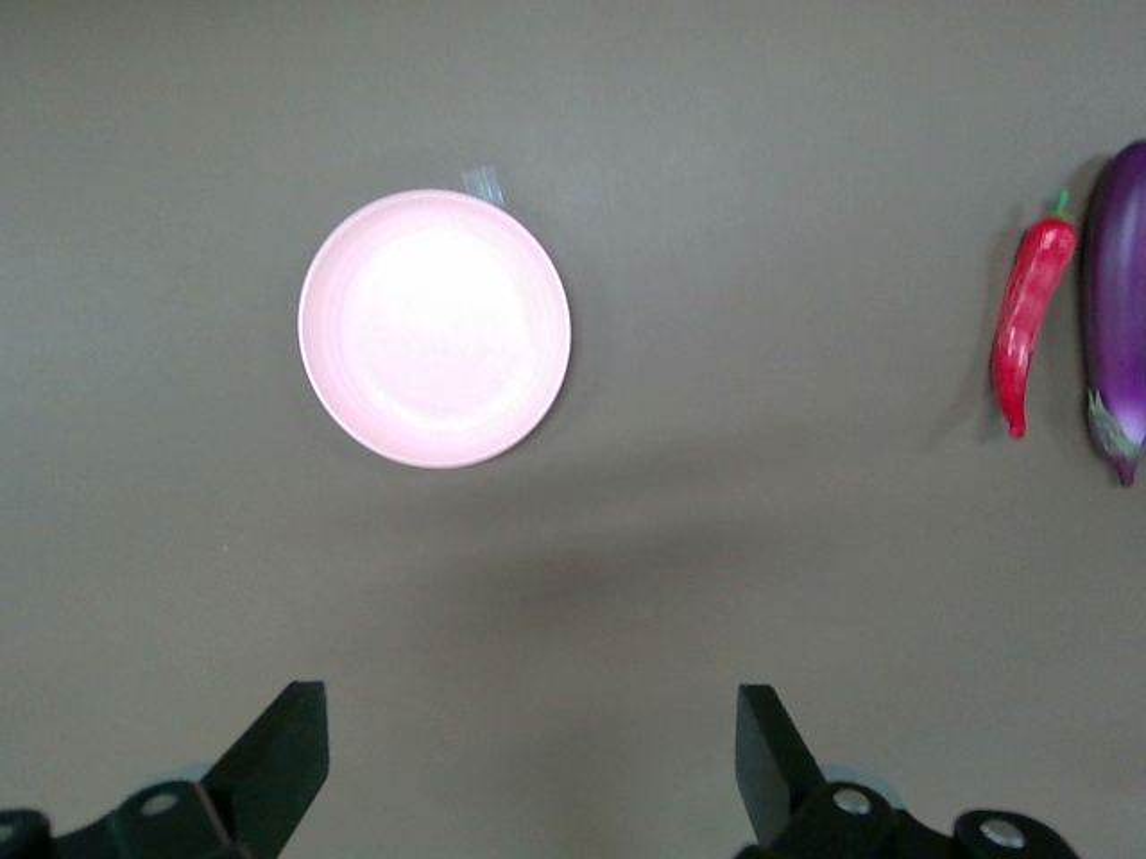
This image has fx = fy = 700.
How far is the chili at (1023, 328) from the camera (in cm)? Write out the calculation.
Real size ≈ 14.2 cm
Edges: (1002, 411), (1054, 215)
Size in pixels = √((1054 − 1002)² + (411 − 215)²) = 203 px
Depth = focal length × real size / size in pixels = 700 × 14.2 / 203 = 49.0 cm
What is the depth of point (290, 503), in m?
0.547
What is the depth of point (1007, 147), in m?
0.498
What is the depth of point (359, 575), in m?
0.556
